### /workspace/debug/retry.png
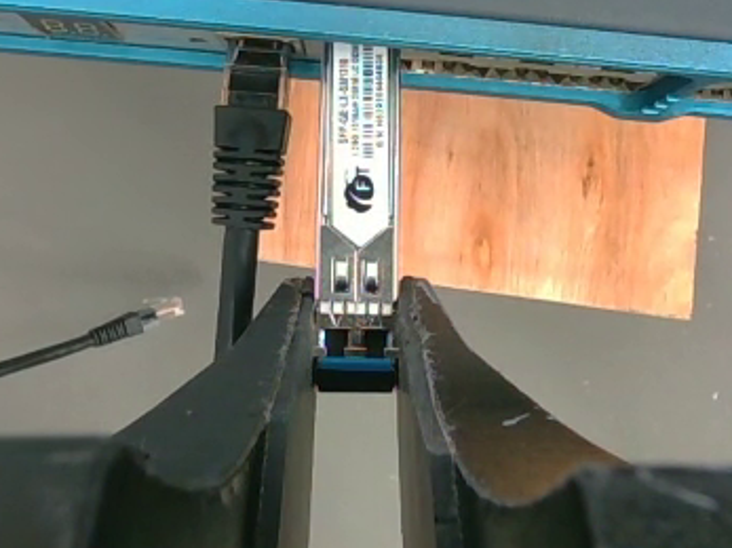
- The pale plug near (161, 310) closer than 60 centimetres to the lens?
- Yes.
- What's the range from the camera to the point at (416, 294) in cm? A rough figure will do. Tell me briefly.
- About 14 centimetres from the camera.
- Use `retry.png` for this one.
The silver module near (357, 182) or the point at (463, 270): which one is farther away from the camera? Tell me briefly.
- The point at (463, 270) is further.
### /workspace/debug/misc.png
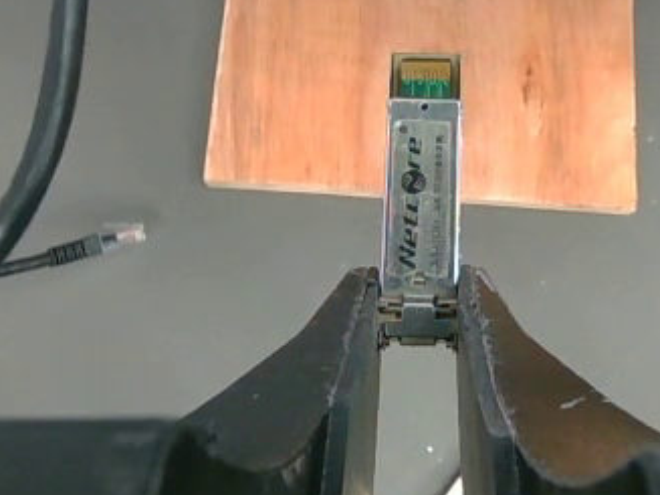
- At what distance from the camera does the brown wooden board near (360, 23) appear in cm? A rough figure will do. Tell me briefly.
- That's 41 centimetres.
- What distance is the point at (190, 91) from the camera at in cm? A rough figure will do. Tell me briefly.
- That's 42 centimetres.
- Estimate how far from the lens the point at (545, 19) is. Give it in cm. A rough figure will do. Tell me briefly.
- It's 41 centimetres away.
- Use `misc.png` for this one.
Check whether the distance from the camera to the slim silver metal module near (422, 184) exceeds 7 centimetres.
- Yes.
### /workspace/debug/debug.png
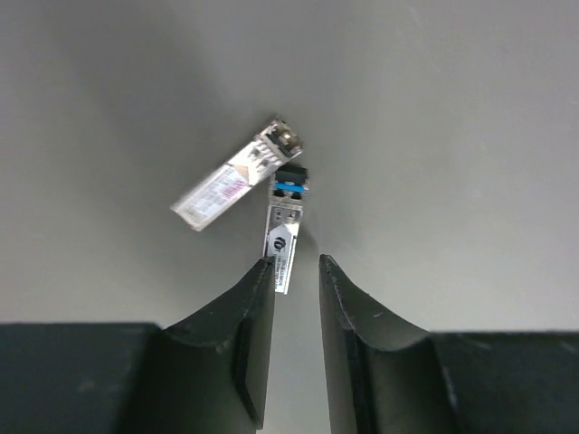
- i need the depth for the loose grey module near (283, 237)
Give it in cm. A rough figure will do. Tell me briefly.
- It's about 15 centimetres away.
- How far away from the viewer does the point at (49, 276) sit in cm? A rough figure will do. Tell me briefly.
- The camera is 17 centimetres from the point at (49, 276).
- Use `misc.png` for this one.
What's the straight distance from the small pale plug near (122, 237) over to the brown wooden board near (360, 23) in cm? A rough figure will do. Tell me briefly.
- Somewhere around 16 centimetres.
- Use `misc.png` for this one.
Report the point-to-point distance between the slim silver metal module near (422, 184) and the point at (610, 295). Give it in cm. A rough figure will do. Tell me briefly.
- It comes to 29 centimetres.
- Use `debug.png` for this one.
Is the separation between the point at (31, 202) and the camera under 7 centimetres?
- No.
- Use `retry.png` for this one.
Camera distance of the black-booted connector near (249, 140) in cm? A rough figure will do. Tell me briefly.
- Roughly 15 centimetres from the viewpoint.
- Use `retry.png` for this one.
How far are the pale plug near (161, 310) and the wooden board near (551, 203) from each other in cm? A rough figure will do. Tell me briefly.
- The distance is about 20 centimetres.
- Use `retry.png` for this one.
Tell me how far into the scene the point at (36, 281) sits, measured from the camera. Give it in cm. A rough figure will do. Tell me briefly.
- 41 centimetres from the camera.
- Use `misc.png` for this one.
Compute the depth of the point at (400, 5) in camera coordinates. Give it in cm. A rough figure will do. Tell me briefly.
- 42 centimetres, roughly.
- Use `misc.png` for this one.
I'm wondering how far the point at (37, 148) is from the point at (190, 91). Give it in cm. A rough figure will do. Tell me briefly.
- It comes to 28 centimetres.
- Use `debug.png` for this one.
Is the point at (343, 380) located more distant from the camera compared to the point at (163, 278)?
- No.
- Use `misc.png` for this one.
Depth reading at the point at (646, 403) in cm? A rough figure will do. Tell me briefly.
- Its depth is about 39 centimetres.
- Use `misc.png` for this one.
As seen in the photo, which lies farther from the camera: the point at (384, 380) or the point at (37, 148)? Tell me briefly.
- The point at (384, 380) is more distant.
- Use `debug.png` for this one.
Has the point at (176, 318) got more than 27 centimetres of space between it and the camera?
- No.
